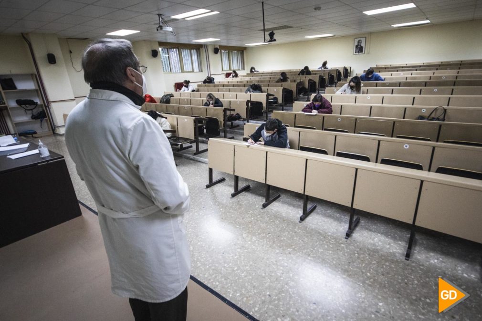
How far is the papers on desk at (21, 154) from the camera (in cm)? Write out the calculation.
Endpoints: (7, 157), (38, 150)
Actual size: about 33.4 cm
Apparent size = sqrt((38 - 7)^2 + (157 - 150)^2) = 32 px
Focal length: about 250 px
Depth = focal length * actual size / apparent size = 250 * 33.4 / 32 = 260.9 cm
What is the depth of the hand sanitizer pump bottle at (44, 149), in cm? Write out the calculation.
Endpoints: (39, 139), (45, 157)
Actual size: about 18.7 cm
Apparent size = sqrt((45 - 39)^2 + (157 - 139)^2) = 19 px
Depth = focal length * actual size / apparent size = 250 * 18.7 / 19 = 246.1 cm
